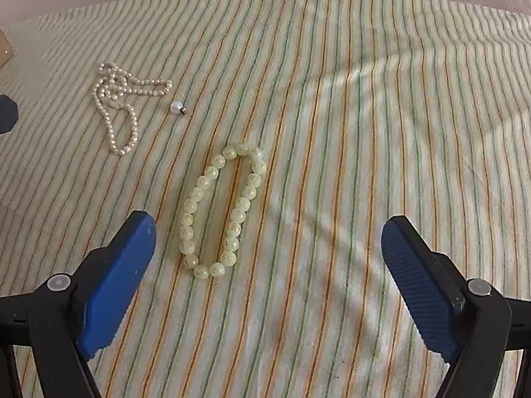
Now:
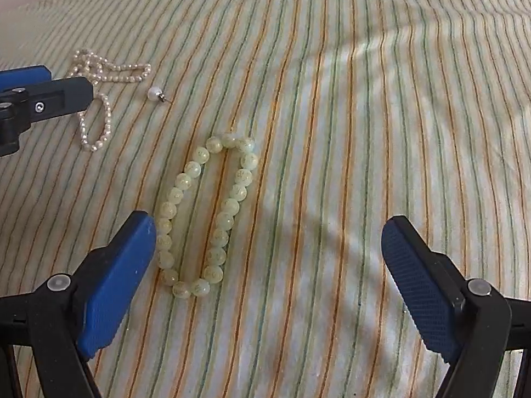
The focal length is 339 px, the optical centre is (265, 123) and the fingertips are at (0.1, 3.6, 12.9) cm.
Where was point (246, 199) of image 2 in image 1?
[256, 198]
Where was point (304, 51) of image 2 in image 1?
[306, 74]
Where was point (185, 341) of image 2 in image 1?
[203, 314]
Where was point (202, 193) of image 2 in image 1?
[219, 193]
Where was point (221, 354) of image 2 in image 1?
[233, 326]
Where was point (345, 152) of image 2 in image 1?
[338, 161]
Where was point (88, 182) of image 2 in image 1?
[116, 181]
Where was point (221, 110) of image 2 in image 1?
[235, 124]
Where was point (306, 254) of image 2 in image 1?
[304, 244]
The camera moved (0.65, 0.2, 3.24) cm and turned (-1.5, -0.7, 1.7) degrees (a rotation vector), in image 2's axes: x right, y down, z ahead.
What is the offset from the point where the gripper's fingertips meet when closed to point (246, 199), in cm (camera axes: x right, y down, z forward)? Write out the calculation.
Same point in image 1: (256, 198)
Lens distortion: small
Corrected for the turn = (256, 198) rotated by (1.5, 0.7, -1.7) degrees = (262, 189)
Disparity in x = 262 - 246 = 16 px
Pixels from centre = 262 - 265 = -3 px
Depth = (focal length · move right - pixels from centre · move ahead) / disparity = (339 · 0.65 - (-3) · 3.24) / 16 = (220.35 - (-9.72)) / 16 = 230.07 / 16 = 14.4 cm
Right of the camera = (x - centre x) · depth / focal length = (246 - 265) · 14.4 / 339 = -0.8 cm
Down from the camera = (y - centre y) · depth / focal length = (199 - 123) · 14.4 / 339 = 3.2 cm
From the fingertips = (right, down, depth) - fingertips = (-0.8, 3.2, 14.4) - (0.1, 3.6, 12.9) = (-0.9, -0.4, 1.5) cm
Would the fingertips close on that exact spot? no
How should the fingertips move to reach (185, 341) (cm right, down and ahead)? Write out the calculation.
Same point in image 1: (203, 314)
Lens distortion: too large to triangulate
Depth by eye ≈ 11.2 cm
Right of the camera ≈ -3.2 cm
Down from the camera ≈ 8.7 cm
From the fingertips = (right, down, depth) - fingertips = (-3.2, 8.7, 11.2) - (0.1, 3.6, 12.9) = (-3.3, 5.1, -1.7) cm
Would the fingertips close on that exact spot? no
